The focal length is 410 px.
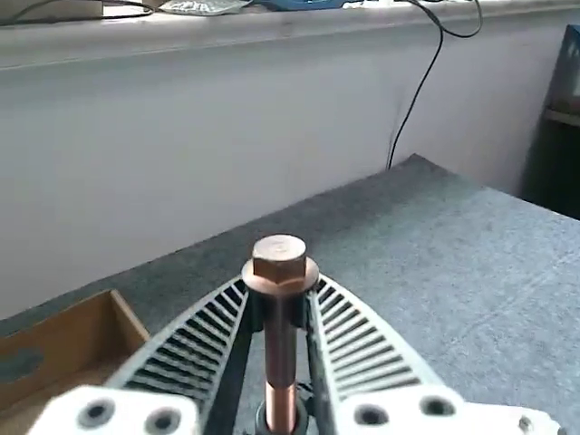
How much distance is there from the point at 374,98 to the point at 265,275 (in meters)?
0.581

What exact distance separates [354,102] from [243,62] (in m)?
0.212

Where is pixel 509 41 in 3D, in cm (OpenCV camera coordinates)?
(44.6, -33.7, 81.0)

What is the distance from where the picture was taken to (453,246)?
54.0cm

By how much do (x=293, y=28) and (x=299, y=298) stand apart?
1.373ft

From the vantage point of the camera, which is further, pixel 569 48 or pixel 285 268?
pixel 569 48

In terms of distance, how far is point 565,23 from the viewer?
0.925 metres

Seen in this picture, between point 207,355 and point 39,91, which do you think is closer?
point 207,355

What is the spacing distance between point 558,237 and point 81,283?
0.611 m

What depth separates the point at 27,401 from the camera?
0.318 meters

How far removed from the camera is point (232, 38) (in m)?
0.416

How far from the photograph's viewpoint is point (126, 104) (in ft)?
1.330

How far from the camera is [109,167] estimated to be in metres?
0.422

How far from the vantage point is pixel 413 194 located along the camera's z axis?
0.664 meters

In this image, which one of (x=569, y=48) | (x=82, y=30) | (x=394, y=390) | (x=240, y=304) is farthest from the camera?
(x=569, y=48)

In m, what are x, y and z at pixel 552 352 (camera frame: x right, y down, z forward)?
(0.256, 0.133, 0.391)

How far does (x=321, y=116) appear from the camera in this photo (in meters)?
0.586

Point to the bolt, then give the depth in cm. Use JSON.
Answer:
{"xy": [278, 343], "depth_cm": 12.4}
